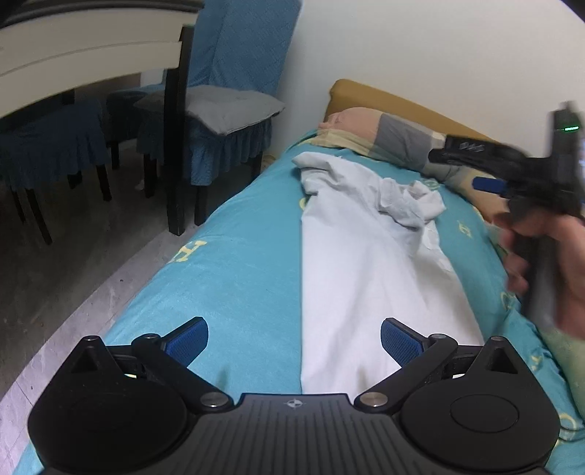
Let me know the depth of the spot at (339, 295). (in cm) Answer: about 28.3 centimeters
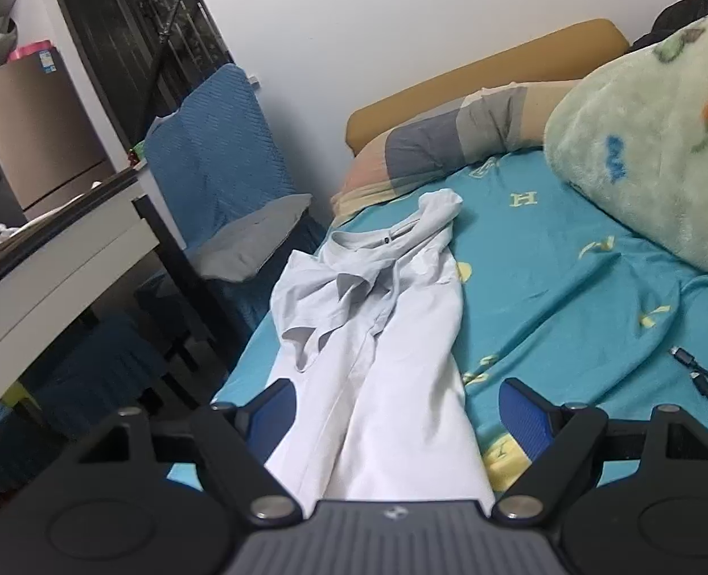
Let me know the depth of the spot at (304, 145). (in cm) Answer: about 140.0 centimeters
